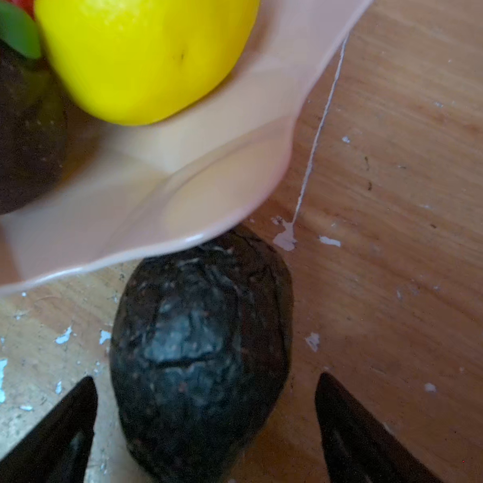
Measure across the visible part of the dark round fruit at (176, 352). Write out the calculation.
Physical size ~ 5.0 cm
Edges: (110, 350), (289, 358)
Apparent size = sqrt((289 - 110)**2 + (358 - 350)**2) = 179 px
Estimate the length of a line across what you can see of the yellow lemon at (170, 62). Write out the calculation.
Physical size ~ 6.6 cm
Edges: (50, 62), (235, 62)
Apparent size = 235 - 50 = 185 px
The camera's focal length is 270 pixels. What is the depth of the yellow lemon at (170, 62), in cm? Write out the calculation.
Depth = focal length * physical size / apparent size = 270 * 6.6 / 185 = 9.6 cm
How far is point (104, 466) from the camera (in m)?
0.109
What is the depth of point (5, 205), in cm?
9.1
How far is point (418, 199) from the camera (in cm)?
13.5
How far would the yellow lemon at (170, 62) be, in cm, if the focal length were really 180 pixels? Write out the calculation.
Depth = focal length * physical size / apparent size = 180 * 6.6 / 185 = 6.4 cm
